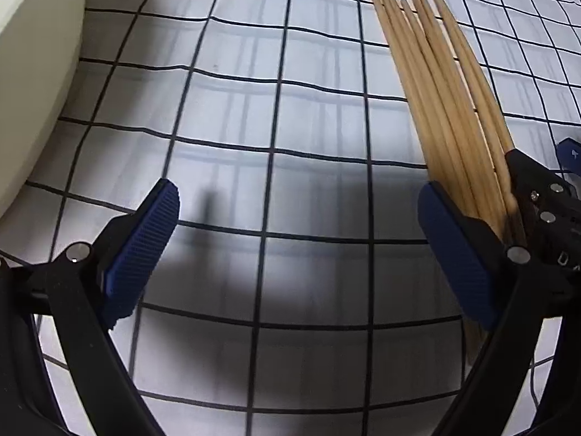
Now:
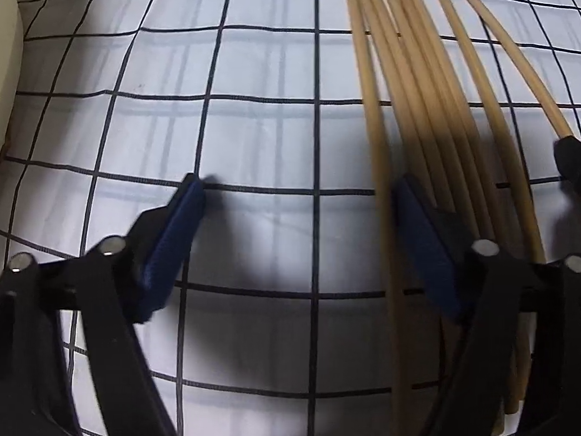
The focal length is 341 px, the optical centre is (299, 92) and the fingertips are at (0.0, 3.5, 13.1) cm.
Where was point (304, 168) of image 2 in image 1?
[360, 145]
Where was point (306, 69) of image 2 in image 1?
[356, 70]
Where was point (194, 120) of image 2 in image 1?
[268, 99]
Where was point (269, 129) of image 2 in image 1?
[331, 112]
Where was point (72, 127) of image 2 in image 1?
[145, 95]
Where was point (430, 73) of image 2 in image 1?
[447, 85]
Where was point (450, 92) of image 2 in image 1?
[461, 100]
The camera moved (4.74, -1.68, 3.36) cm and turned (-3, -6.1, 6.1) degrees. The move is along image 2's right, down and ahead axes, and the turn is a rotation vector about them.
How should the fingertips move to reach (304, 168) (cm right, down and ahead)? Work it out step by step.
In image 1: (360, 145)
Lens distortion: small
With the camera's turn undone = (360, 145) rotated by (3, 6.1, -6.1) degrees = (402, 119)
Shift in x = 402 − 304 = 98 px
Pixels from centre = 402 − 299 = 103 px
Depth = (focal length × move right − pixels from centre × move ahead) ÷ shift = (341 × 4.74 − 103 × 3.36) ÷ 98 = (1616.34 − 346.08) ÷ 98 = 1270.26 ÷ 98 = 13.0 cm
Right of the camera = (x − centre x) × depth ÷ focal length = (304 − 299) × 13.0 ÷ 341 = 0.2 cm
Down from the camera = (y − centre y) × depth ÷ focal length = (168 − 92) × 13.0 ÷ 341 = 2.9 cm
From the fingertips = (right, down, depth) − fingertips = (0.2, 2.9, 13.0) − (0.0, 3.5, 13.1) = (0.2, -0.6, -0.1) cm
Between the fingers? yes
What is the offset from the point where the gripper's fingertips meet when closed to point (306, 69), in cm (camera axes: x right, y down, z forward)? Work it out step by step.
In image 1: (356, 70)
Lens distortion: small
With the camera's turn undone = (356, 70) rotated by (3, 6.1, -6.1) degrees = (391, 43)
Shift in x = 391 − 306 = 85 px
Pixels from centre = 391 − 299 = 92 px
Depth = (focal length × move right − pixels from centre × move ahead) ÷ shift = (341 × 4.74 − 92 × 3.36) ÷ 85 = (1616.34 − 309.12) ÷ 85 = 1307.22 ÷ 85 = 15.4 cm
Right of the camera = (x − centre x) × depth ÷ focal length = (306 − 299) × 15.4 ÷ 341 = 0.3 cm
Down from the camera = (y − centre y) × depth ÷ focal length = (69 − 92) × 15.4 ÷ 341 = -1.0 cm
From the fingertips = (right, down, depth) − fingertips = (0.3, -1.0, 15.4) − (0.0, 3.5, 13.1) = (0.3, -4.5, 2.3) cm
Between the fingers? no
